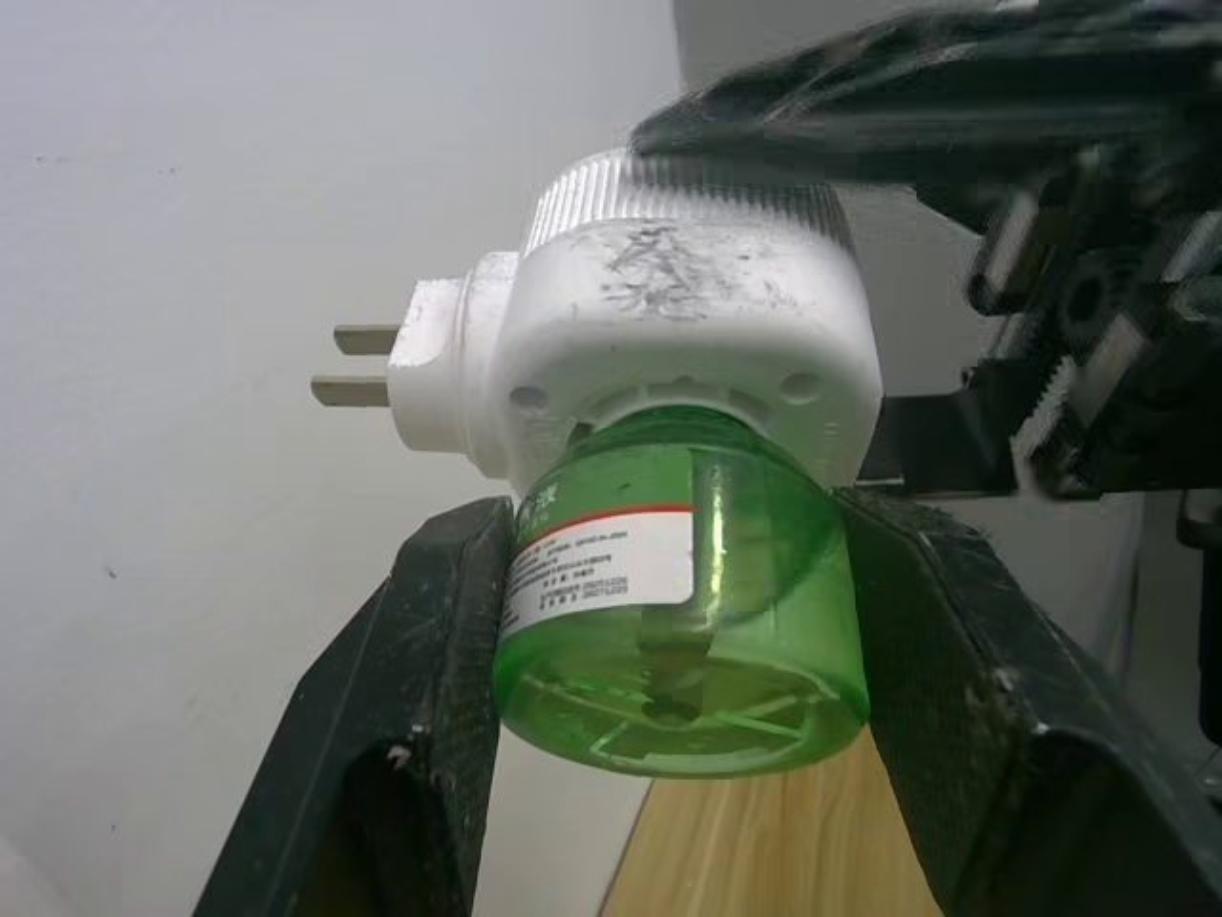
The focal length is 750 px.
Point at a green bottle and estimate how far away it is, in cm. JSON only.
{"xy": [680, 640], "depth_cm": 6.7}
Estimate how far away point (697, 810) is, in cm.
49.6
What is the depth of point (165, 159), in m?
0.202
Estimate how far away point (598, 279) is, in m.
0.084
